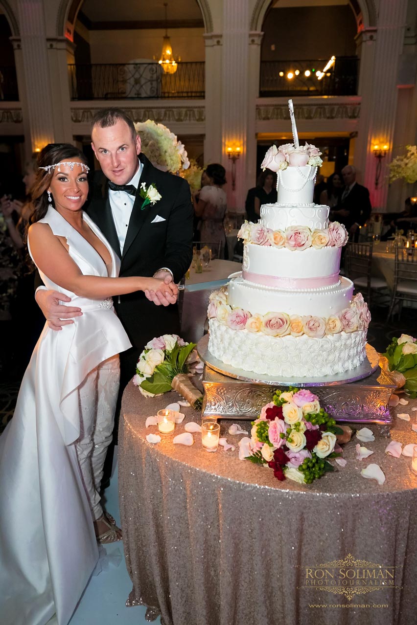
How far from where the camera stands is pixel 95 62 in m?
18.4

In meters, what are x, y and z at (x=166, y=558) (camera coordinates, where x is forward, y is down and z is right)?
(2.03, 1.09, -0.19)

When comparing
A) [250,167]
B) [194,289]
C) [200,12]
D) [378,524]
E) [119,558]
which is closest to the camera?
[378,524]

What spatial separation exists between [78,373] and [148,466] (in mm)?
554

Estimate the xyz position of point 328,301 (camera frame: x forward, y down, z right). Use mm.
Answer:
(2021, -51, 533)

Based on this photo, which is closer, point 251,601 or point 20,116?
point 251,601

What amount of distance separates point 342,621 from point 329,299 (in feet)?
4.14

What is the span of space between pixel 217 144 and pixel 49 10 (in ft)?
19.4

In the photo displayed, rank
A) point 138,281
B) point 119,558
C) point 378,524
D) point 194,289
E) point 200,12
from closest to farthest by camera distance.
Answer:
point 378,524, point 138,281, point 119,558, point 194,289, point 200,12

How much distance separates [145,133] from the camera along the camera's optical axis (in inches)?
173

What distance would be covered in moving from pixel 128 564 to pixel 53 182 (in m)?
1.94

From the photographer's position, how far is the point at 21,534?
2.36 m

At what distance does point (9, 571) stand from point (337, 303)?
2.14 m

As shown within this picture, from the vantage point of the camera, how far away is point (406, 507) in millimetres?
1623

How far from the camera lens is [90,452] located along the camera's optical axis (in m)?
2.46

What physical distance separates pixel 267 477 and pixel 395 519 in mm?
468

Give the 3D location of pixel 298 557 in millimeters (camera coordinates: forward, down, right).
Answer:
(1679, 902, 332)

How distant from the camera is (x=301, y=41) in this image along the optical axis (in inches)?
677

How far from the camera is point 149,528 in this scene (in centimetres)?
203

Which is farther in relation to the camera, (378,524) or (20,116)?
(20,116)

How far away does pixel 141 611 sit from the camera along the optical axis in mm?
2293

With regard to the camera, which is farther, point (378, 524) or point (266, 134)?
point (266, 134)

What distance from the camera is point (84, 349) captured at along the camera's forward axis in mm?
2203
